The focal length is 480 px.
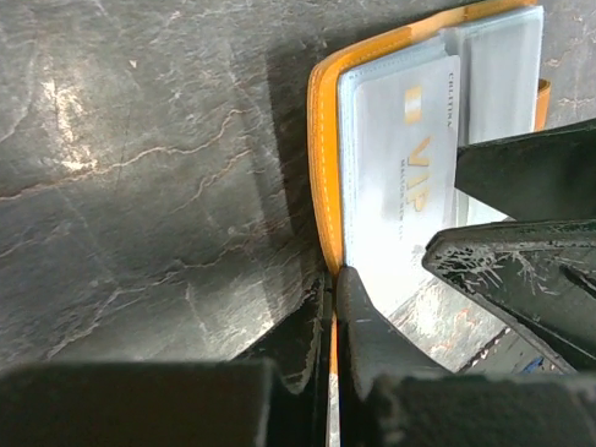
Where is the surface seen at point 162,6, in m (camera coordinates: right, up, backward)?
(-0.030, 0.048, -0.108)

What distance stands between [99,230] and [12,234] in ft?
0.055

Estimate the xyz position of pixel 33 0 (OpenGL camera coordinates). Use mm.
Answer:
(-49, 41, -92)

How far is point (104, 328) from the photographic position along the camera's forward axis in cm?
11.9

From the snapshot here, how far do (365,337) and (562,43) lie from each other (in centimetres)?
24.8

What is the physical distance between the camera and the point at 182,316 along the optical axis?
0.133 meters

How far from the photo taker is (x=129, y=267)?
4.68 inches

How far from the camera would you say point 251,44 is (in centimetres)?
12.5

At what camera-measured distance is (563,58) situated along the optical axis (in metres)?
0.263

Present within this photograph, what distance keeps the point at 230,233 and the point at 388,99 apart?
6.1cm

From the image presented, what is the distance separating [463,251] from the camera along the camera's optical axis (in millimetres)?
125

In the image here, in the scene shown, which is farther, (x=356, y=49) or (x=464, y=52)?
(x=464, y=52)

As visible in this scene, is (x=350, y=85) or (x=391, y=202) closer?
(x=350, y=85)

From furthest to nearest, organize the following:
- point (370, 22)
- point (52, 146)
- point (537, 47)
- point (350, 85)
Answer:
point (537, 47)
point (370, 22)
point (350, 85)
point (52, 146)

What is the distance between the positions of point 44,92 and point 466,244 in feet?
0.337

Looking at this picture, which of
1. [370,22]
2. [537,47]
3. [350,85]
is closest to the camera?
[350,85]

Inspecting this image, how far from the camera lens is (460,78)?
0.172 m

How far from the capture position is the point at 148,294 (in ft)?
0.408

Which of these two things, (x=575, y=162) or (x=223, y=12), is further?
(x=575, y=162)

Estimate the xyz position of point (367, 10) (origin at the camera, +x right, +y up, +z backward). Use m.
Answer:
(0.022, 0.067, -0.149)

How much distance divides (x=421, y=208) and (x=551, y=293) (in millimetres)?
60

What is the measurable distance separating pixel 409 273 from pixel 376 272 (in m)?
0.025

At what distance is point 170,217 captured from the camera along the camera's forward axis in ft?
0.403
